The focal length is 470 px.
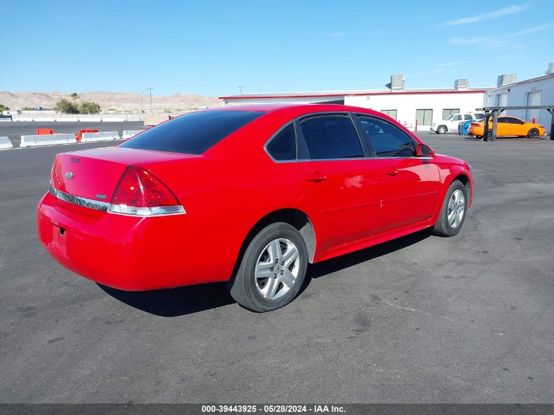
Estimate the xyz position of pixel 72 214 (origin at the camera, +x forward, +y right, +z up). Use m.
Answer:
(3.43, -1.49, -0.05)

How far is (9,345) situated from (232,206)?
1833mm

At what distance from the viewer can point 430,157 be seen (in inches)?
212

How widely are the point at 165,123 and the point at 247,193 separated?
164 cm

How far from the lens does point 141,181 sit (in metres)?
3.09

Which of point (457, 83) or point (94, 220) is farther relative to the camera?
point (457, 83)

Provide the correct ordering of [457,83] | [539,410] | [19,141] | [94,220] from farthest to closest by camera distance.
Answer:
[457,83] > [19,141] > [94,220] > [539,410]

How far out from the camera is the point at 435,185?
18.0 ft

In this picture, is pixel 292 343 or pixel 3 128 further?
pixel 3 128

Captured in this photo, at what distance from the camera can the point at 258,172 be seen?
141 inches

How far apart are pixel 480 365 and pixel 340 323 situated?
3.36 feet

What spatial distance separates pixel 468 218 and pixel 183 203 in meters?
5.56

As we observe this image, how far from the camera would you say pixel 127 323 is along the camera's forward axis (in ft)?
12.0

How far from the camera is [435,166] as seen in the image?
5.50 meters

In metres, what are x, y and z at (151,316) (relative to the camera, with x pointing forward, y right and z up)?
(3.78, -1.00, -0.88)

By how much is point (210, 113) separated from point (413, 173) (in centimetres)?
225

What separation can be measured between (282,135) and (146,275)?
5.28 feet

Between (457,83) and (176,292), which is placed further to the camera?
(457,83)

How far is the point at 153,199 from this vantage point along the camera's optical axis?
307 centimetres

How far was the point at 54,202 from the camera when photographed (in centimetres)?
370

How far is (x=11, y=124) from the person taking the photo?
60070mm

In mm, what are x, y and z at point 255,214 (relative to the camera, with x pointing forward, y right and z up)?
(3529, -164, -49)

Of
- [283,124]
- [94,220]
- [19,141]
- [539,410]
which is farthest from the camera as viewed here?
[19,141]
